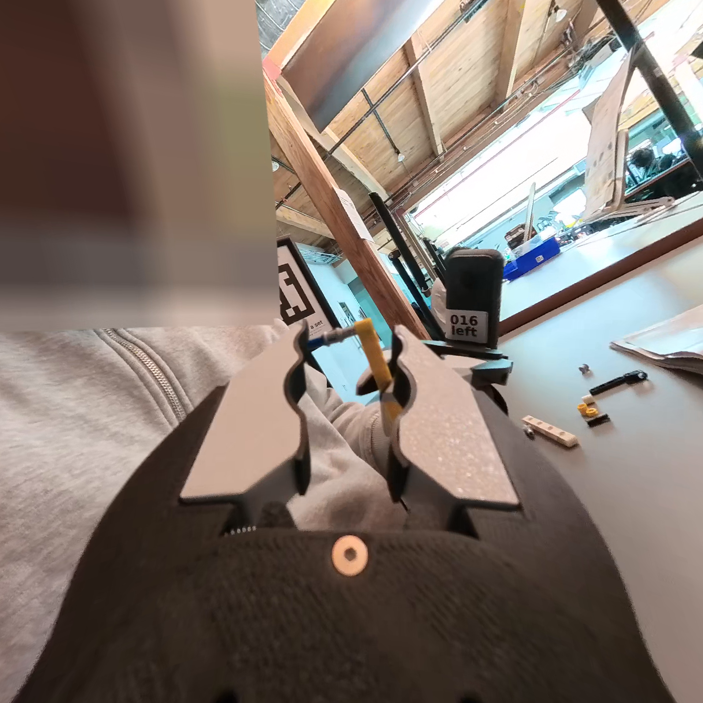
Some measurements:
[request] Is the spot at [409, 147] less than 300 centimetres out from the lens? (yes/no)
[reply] no
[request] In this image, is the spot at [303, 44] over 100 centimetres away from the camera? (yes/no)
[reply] yes
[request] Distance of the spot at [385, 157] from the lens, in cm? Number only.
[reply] 481.2
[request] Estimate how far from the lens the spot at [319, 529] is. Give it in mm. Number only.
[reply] 192
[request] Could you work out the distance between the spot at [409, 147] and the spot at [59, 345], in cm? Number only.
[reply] 593.6
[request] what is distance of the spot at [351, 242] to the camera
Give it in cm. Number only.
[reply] 197.7
